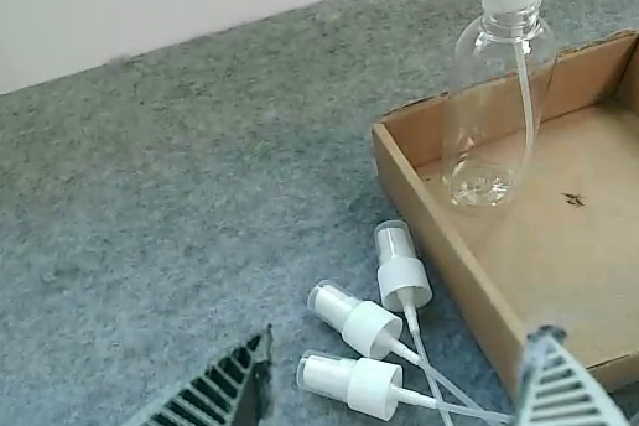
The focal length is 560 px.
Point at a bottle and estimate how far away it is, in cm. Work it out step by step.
Pixel: (493, 118)
Endpoints: (451, 77), (547, 93)
Span in pixels = sqrt((547 - 451)^2 + (93 - 77)^2) = 97 px
Physical span ≈ 4.0 cm
Depth = focal length * physical span / span in pixels = 560 * 4.0 / 97 = 23.1 cm
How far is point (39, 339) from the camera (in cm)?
28.8
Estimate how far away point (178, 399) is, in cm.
10.4
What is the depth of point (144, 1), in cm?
40.7
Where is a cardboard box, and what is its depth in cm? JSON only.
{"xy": [583, 254], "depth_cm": 26.4}
